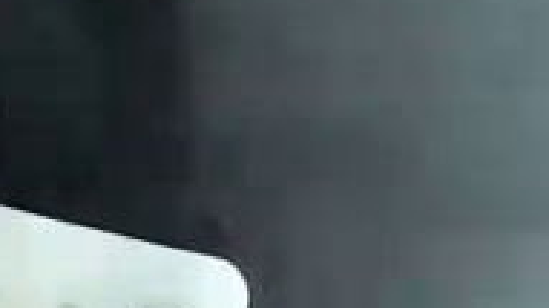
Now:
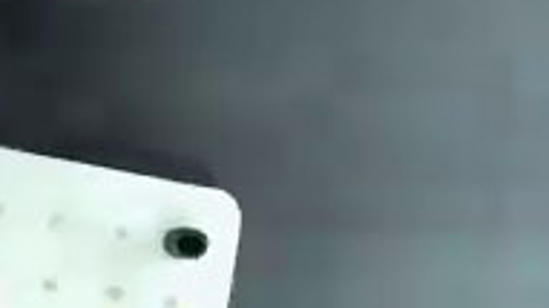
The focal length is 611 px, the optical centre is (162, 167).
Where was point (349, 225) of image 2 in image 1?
[396, 306]
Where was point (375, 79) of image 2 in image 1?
[444, 105]
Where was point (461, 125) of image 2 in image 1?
[548, 171]
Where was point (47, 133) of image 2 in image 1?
out of view
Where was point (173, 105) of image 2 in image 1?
[160, 132]
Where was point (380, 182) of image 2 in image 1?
[443, 247]
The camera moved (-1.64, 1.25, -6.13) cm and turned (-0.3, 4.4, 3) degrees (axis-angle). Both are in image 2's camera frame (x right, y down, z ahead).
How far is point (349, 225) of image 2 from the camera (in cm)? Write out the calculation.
Match in image 1: (396, 306)
Lens distortion: too large to triangulate
Depth by eye ~ 22.4 cm
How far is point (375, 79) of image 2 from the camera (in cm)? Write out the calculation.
Match in image 1: (444, 105)
Lens distortion: too large to triangulate
Depth by eye ~ 23.4 cm
